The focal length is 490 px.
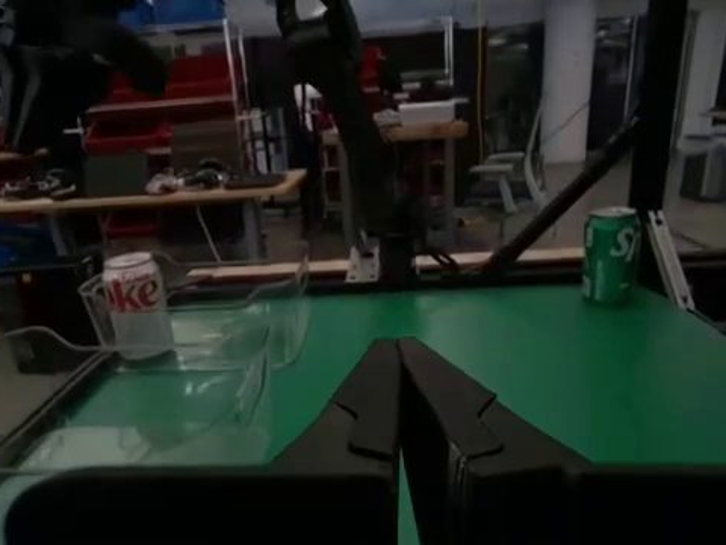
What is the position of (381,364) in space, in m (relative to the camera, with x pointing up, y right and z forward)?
(-0.017, 0.003, 0.090)

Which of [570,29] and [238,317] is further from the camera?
[570,29]

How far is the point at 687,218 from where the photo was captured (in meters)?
4.116

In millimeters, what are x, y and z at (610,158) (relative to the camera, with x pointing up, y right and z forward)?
(161, 349, 702)

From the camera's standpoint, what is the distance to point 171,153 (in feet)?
10.276

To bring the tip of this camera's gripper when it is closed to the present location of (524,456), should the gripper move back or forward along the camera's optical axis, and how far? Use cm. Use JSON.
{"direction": "back", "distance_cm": 5.1}

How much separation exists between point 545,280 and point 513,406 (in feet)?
1.146

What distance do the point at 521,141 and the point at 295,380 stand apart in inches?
159.88

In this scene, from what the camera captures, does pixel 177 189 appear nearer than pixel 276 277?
No

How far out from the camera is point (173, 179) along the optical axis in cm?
262.3

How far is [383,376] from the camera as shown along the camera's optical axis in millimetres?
84

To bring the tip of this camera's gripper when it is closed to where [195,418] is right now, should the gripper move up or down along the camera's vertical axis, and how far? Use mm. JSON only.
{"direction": "down", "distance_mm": 121}

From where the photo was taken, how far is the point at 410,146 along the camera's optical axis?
3.164 m

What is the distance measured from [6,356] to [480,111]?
4.078 m

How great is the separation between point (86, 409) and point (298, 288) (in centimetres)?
33.9

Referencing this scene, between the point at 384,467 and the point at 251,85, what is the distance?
3.825 m

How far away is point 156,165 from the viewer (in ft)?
10.308

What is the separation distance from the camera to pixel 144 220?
312.3 centimetres

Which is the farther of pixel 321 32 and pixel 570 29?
pixel 570 29

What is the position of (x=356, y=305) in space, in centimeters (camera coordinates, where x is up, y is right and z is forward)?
(-4.8, -1.1, 72.4)

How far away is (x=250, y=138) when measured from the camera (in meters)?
3.371

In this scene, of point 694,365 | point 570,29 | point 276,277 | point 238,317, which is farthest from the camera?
point 570,29

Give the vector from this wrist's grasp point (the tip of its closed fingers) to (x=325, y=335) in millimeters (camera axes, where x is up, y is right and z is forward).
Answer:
(-61, -55, 521)

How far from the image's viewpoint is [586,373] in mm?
505

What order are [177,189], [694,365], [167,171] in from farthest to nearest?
1. [167,171]
2. [177,189]
3. [694,365]

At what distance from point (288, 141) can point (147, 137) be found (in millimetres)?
965

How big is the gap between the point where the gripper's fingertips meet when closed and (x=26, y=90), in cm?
36.4
